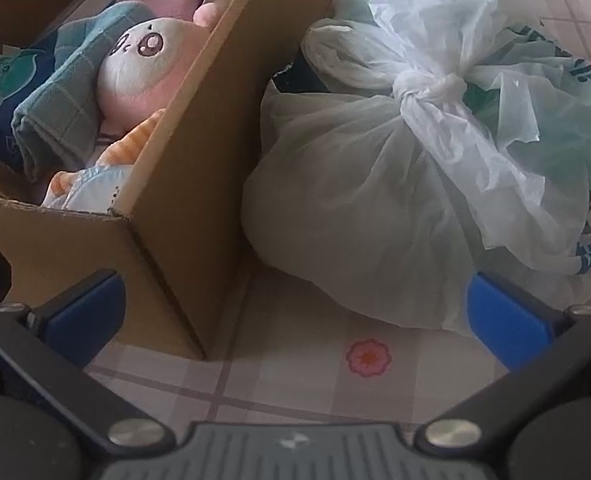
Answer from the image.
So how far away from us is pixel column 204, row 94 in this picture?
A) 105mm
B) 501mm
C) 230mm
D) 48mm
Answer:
C
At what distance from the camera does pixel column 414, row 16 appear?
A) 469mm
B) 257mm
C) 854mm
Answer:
B
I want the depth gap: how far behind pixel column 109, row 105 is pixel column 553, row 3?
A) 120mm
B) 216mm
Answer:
A
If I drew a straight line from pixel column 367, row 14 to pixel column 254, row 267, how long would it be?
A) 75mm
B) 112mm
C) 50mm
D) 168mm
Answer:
D
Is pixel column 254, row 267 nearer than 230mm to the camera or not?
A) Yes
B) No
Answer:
B
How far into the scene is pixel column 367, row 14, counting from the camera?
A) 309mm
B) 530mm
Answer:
A
